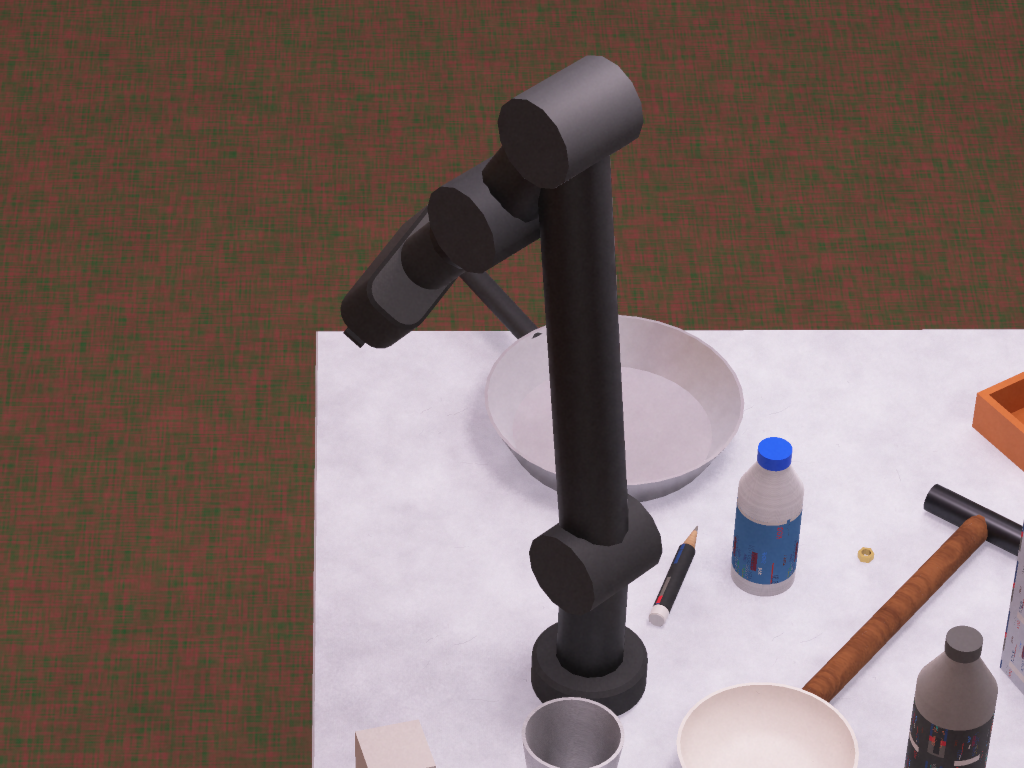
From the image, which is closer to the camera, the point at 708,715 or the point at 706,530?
the point at 708,715

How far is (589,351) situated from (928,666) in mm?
388

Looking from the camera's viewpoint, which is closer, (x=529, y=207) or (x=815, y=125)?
(x=529, y=207)

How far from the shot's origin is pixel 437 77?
4810mm

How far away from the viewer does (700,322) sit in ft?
14.539

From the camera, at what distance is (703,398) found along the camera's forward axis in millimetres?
3335

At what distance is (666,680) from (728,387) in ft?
1.167

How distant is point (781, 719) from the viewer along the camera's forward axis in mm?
3013

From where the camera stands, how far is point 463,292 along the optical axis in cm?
446.4

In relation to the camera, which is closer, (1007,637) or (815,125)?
(1007,637)

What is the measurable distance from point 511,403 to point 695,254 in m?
1.252

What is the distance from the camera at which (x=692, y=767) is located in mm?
2963

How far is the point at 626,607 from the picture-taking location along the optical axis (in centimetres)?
299.8

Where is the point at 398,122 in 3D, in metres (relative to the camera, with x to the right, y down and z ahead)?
(-0.151, -0.348, 4.731)

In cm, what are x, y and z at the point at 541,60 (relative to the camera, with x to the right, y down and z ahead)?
(4.0, -44.1, 484.6)

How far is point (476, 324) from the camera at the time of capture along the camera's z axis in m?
4.417

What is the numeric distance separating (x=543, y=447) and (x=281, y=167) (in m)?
1.445
